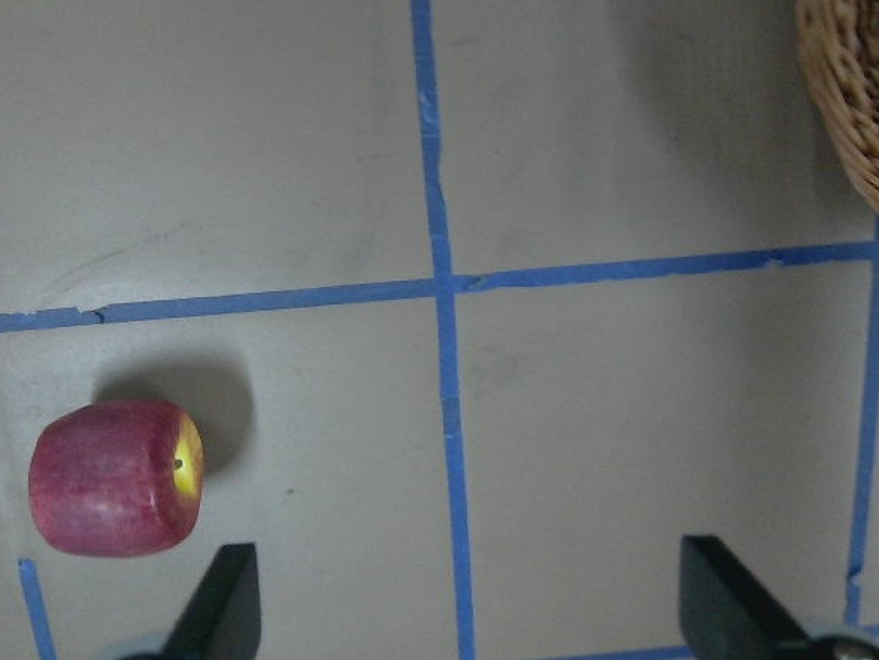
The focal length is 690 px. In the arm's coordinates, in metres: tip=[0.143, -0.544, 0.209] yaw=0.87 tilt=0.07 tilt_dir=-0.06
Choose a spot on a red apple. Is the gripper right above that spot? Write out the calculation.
Red apple: pixel (117, 469)
Spot straight below the gripper: (420, 348)
Gap right in the image ≈ -0.142 m
Gap up in the image ≈ -0.038 m
Image right, in the arm's axes = (cos(yaw), sin(yaw)) = (cos(0.87), sin(0.87)) = (0.645, 0.764)
Image up, in the arm's axes = (-sin(yaw), cos(yaw)) = (-0.764, 0.645)
Move = gap right × image right + gap up × image up = -0.142 × (0.645, 0.764) + (-0.038) × (-0.764, 0.645) = (-0.063, -0.133) m
Target = tip + move = (0.143, -0.544) + (-0.063, -0.133) = (0.080, -0.677) m
Distance to move = √((-0.063)² + (-0.133)²) = 0.147 m
Lined up (within 0.02 m)? 0.147 ≥ 0.02, so no
